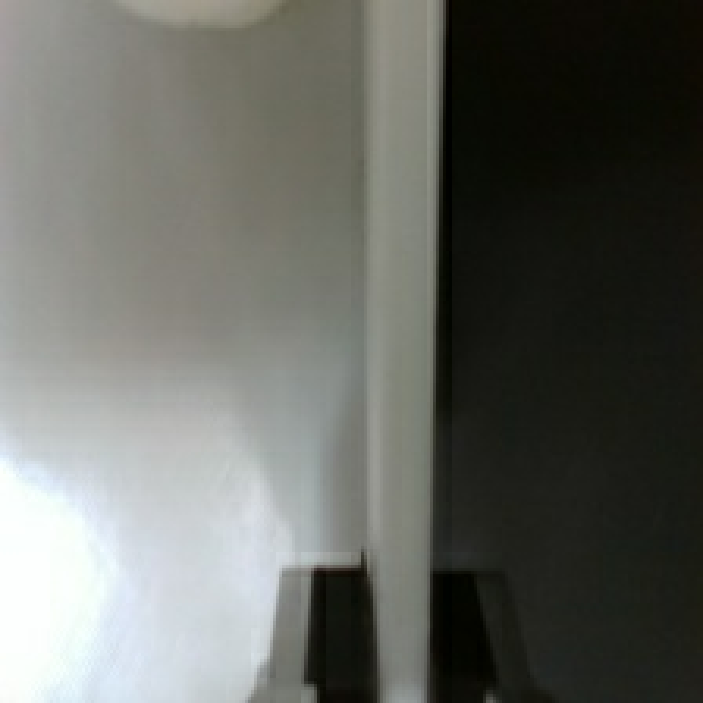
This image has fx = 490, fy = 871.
- What depth does the camera see the point at (685,666) at? No need to be exact.
- 0.15 metres
